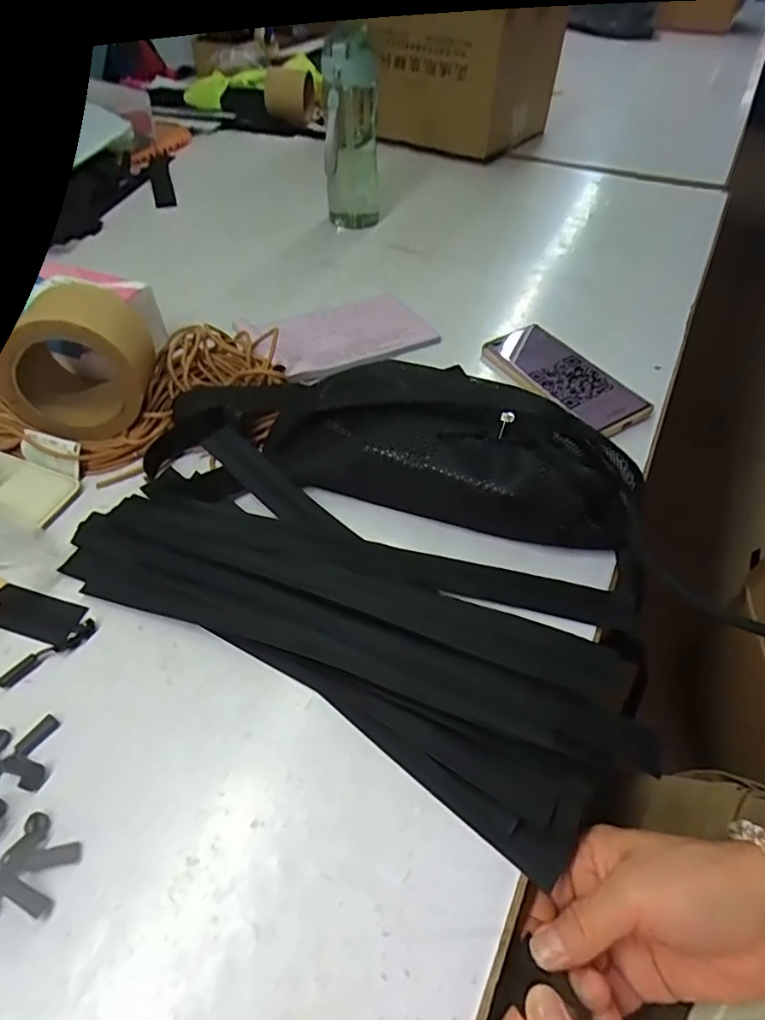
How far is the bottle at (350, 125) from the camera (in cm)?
70.6
